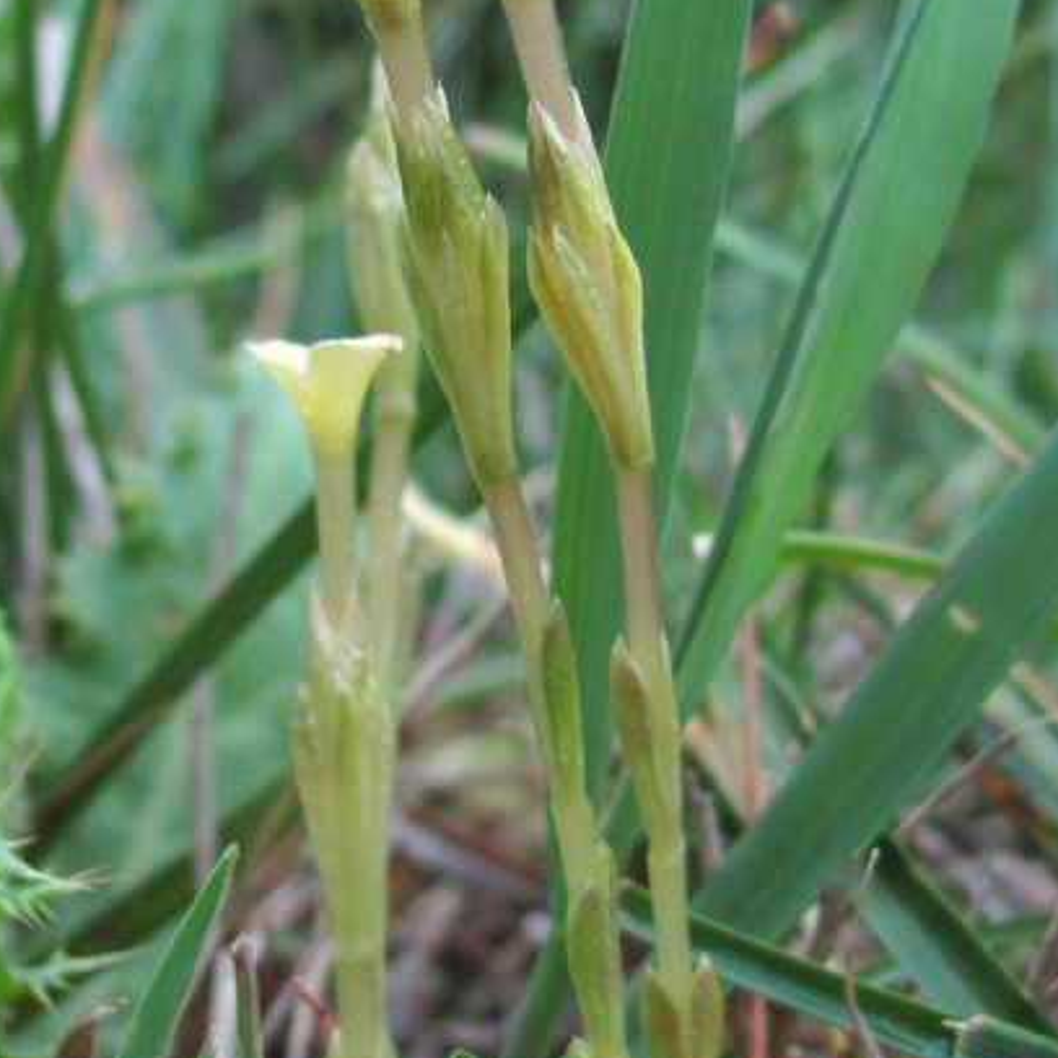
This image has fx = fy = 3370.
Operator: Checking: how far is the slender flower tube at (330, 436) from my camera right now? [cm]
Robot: Roughly 14.6 cm.
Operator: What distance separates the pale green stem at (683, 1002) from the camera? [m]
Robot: 0.139 m.
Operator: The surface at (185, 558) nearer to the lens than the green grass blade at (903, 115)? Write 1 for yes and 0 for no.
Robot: 0
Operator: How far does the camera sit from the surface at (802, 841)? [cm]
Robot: Depth: 16.5 cm.
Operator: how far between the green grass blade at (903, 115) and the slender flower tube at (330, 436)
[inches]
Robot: ~1.5 in
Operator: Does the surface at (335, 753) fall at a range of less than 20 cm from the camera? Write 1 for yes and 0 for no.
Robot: 1
